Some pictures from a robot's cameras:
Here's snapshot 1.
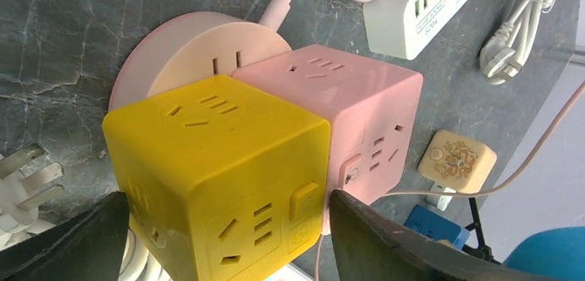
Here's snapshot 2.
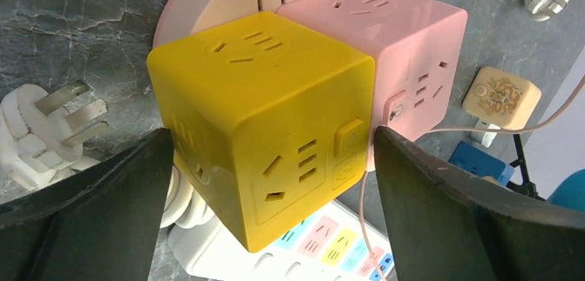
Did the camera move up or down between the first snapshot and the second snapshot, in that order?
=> down
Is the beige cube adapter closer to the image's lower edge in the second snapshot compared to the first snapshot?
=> no
